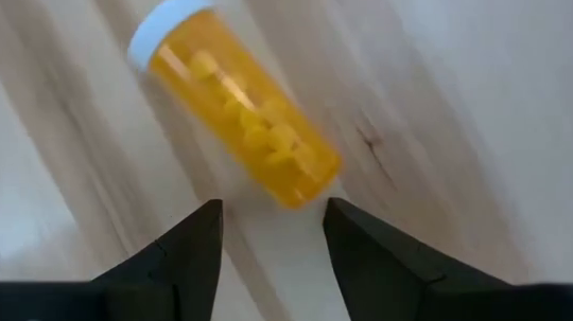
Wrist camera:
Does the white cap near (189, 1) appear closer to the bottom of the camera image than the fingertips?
no

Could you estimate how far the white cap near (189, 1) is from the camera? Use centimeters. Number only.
10.1

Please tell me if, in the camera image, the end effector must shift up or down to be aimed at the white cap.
up

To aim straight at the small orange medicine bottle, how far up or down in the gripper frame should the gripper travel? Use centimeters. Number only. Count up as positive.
2.5

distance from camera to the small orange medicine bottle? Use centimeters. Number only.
9.7

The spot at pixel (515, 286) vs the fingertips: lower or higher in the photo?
lower

